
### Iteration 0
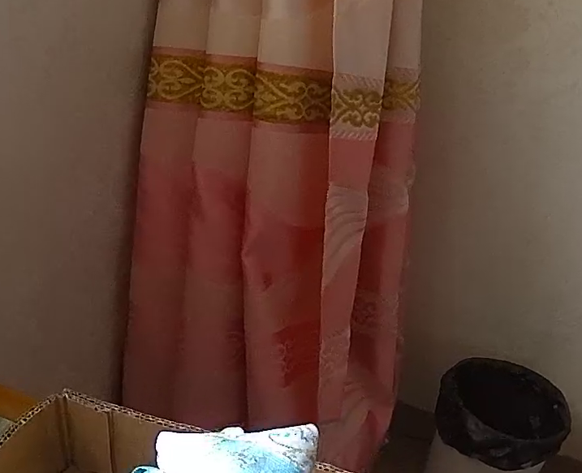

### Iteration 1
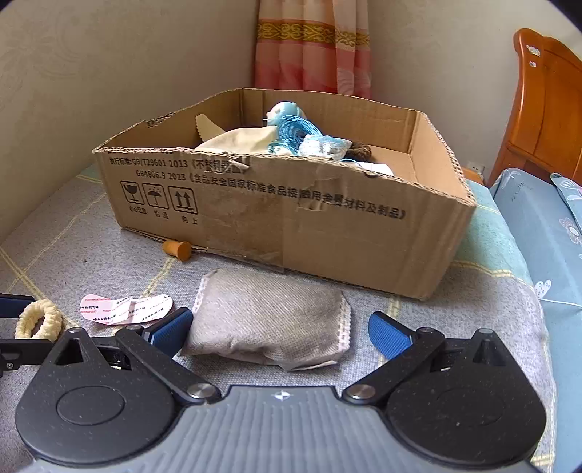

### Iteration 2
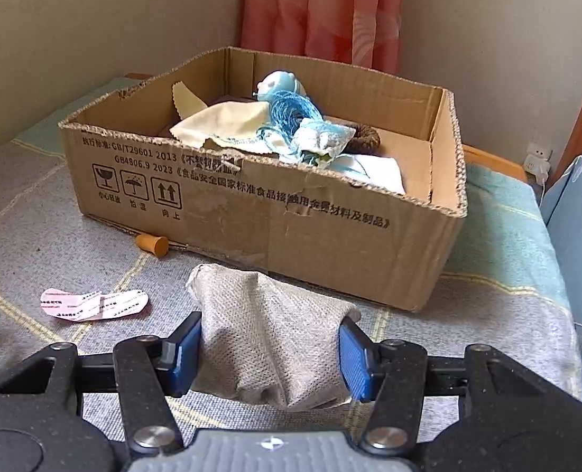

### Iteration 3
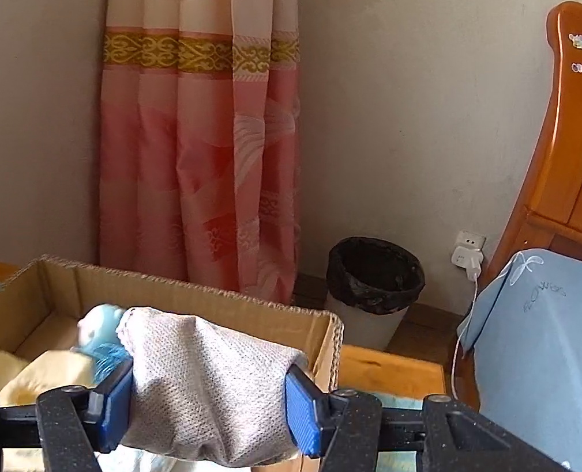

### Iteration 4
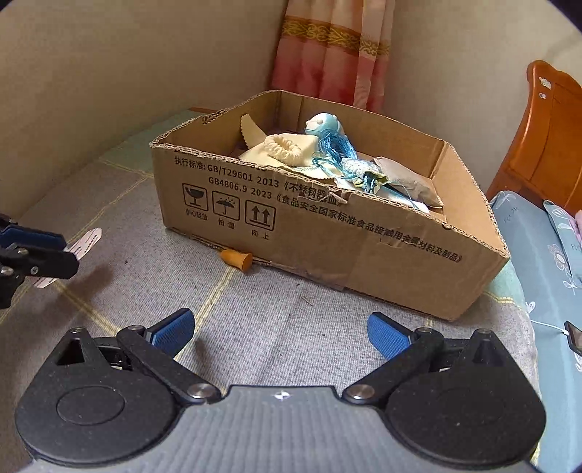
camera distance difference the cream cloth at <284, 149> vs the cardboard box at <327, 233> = 0.092 meters
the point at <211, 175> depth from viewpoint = 0.159 meters
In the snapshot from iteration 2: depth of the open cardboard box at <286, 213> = 0.207 meters
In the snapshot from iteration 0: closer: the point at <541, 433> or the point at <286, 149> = the point at <286, 149>
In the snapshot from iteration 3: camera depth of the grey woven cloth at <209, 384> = 0.129 meters
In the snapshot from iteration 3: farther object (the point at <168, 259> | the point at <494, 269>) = the point at <494, 269>
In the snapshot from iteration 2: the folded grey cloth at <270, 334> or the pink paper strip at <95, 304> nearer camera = the folded grey cloth
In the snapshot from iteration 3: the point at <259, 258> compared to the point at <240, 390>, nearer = the point at <240, 390>
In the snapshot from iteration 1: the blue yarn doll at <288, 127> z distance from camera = 0.286 meters
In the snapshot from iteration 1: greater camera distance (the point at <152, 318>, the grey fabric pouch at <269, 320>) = the point at <152, 318>
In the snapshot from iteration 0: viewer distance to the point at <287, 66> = 0.678 meters
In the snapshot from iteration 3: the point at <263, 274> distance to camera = 0.955 meters
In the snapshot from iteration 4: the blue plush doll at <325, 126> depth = 0.298 meters
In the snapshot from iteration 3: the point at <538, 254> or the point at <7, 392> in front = the point at <7, 392>
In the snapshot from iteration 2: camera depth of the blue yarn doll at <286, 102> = 0.360 meters
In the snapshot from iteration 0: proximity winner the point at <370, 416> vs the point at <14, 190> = the point at <14, 190>
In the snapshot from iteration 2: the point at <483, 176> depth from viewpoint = 0.378 meters
